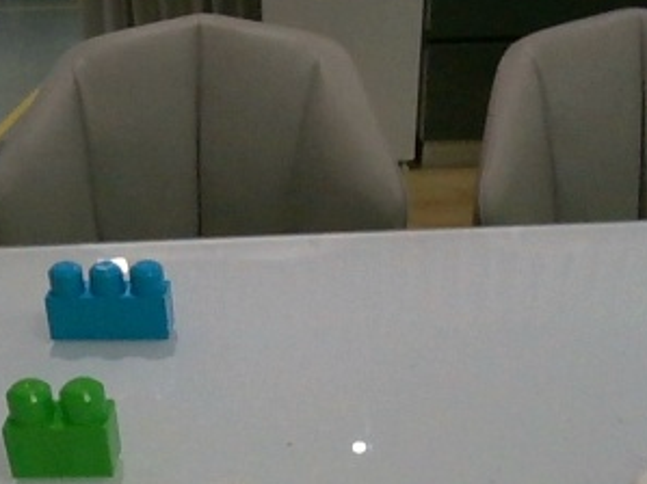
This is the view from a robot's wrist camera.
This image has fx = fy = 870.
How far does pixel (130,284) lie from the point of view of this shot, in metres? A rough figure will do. 0.67 metres
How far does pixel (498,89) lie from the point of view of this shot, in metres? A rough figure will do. 1.06 metres
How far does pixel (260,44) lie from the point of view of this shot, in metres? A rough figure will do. 1.05 metres
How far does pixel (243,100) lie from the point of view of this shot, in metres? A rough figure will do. 1.05 metres
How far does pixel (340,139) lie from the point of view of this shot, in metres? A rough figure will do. 1.00 metres
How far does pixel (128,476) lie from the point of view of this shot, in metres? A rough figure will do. 0.52 metres
